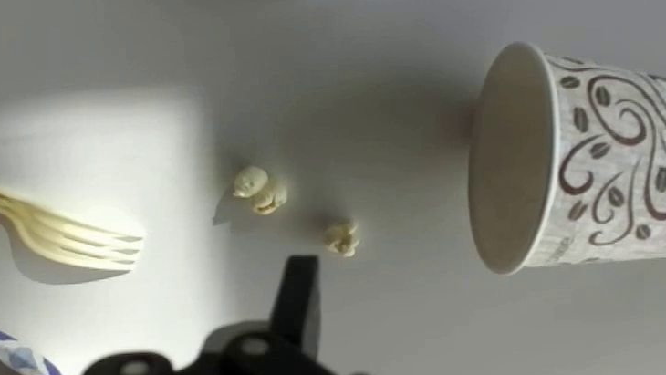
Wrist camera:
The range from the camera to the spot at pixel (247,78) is 29.5 centimeters.
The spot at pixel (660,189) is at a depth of 20.2 centimeters.
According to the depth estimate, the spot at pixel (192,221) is 32.1 centimeters from the camera.
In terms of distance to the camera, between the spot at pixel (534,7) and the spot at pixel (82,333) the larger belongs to the spot at pixel (82,333).
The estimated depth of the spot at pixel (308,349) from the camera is 13.4 centimeters.
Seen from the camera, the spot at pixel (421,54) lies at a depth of 28.6 centimeters.
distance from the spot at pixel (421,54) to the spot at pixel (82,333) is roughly 21.9 centimeters
